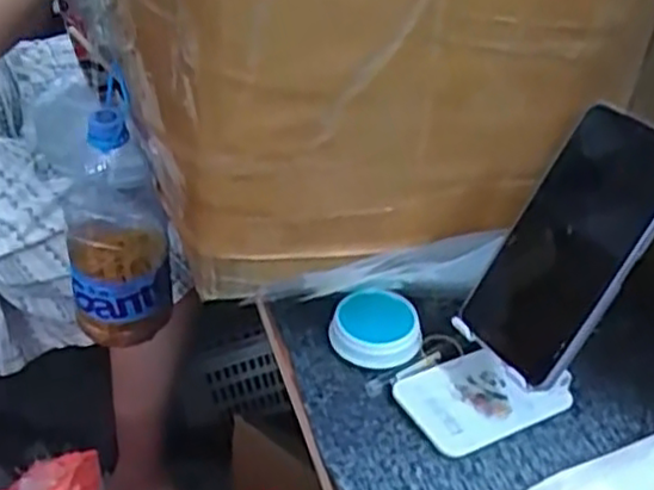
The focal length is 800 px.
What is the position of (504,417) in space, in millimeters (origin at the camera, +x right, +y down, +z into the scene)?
(111, 108, 515)

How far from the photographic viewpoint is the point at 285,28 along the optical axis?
0.487m

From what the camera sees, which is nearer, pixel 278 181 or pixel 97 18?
pixel 278 181

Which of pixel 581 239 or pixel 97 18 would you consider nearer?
pixel 581 239

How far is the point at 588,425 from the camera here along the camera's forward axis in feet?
1.729

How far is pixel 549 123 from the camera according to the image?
0.550 m

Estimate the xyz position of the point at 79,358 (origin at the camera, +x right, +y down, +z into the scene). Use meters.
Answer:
(-0.379, 0.173, 1.222)

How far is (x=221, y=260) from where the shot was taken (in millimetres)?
560

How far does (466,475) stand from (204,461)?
3.119 feet

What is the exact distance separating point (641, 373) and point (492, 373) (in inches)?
4.37

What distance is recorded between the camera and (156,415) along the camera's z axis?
4.153 ft

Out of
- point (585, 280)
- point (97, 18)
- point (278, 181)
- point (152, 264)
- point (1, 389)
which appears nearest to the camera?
point (585, 280)

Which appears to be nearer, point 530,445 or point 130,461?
point 530,445

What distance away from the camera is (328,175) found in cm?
53.1

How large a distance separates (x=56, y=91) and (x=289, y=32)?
864 mm

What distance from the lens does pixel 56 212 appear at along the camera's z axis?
0.974 metres

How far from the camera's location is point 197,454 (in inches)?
52.83

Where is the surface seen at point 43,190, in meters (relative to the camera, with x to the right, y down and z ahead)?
(-0.356, -0.069, 0.992)

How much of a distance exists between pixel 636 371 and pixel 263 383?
0.790 metres

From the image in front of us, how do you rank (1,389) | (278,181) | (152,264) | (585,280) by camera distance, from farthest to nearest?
(1,389)
(152,264)
(278,181)
(585,280)

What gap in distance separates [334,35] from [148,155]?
1.036 ft

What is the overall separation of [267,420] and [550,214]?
3.049ft

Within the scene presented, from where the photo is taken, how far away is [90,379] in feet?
4.098
